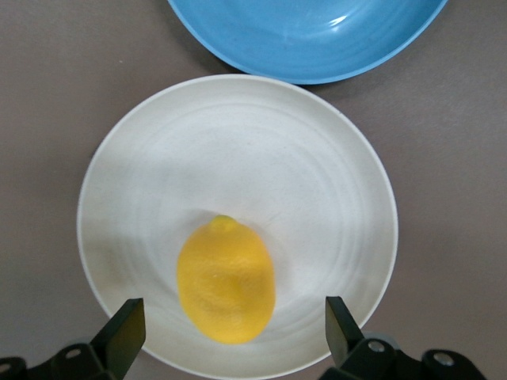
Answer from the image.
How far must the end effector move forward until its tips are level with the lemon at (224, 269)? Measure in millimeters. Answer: 28 mm
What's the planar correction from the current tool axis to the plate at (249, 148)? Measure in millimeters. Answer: right by 7 mm, up by 83 mm
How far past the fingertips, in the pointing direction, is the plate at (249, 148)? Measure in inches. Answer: 2.9 in
